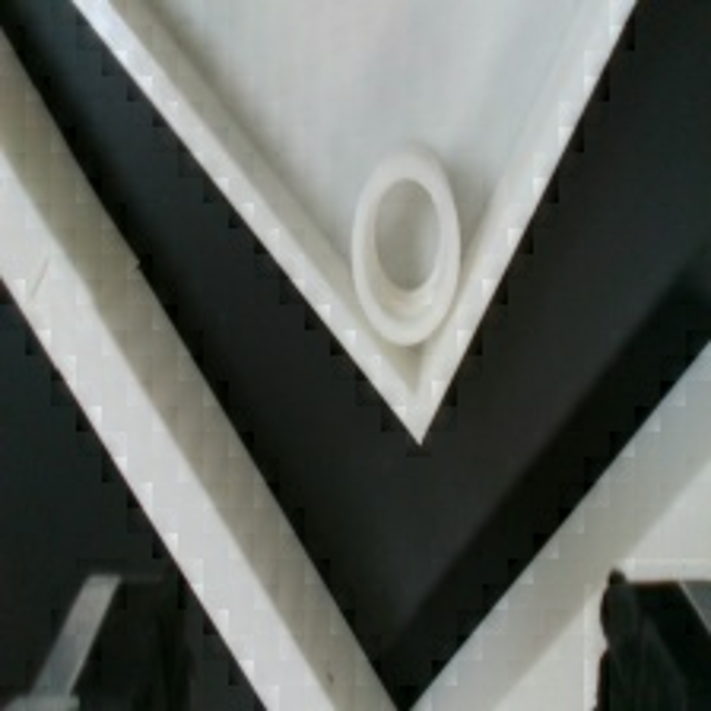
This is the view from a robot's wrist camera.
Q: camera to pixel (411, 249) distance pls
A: 17.6 cm
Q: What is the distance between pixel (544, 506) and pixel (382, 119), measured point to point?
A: 10.0 cm
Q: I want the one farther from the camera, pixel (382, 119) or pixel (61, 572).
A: pixel (61, 572)
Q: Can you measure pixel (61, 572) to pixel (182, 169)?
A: 11.8 cm
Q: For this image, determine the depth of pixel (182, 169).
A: 18.3 cm
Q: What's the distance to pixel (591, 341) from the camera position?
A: 17.6 cm
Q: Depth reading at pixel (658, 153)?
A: 16.3 cm
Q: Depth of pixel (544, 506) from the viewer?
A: 18.8 cm
